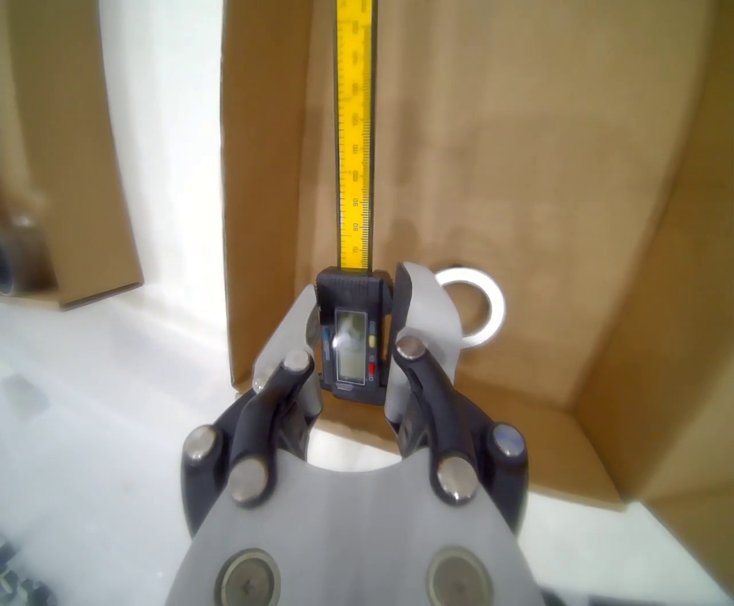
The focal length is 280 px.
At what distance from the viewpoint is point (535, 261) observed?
0.154 metres

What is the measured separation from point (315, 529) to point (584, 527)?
0.915ft

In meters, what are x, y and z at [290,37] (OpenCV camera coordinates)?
(-0.037, -0.133, 0.136)

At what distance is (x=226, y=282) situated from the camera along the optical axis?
0.445ft

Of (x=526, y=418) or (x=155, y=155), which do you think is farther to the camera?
(x=155, y=155)

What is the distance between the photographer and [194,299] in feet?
0.754

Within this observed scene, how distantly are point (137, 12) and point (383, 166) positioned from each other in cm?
20.6

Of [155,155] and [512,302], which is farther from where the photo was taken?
[155,155]

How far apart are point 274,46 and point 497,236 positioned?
0.151 meters

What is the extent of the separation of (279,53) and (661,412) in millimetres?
248

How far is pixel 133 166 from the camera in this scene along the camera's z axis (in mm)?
206

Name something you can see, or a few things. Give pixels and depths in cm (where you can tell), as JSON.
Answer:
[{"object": "metal ring", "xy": [495, 304]}, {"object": "digital caliper", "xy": [353, 143], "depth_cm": 10.5}]

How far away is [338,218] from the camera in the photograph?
0.115 m

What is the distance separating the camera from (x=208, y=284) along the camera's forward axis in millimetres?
221

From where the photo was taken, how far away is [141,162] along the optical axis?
7.98 inches

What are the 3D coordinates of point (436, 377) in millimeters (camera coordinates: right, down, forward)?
(21, 24, 79)

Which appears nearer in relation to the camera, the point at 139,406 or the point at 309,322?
the point at 309,322

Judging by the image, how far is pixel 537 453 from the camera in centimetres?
14.0
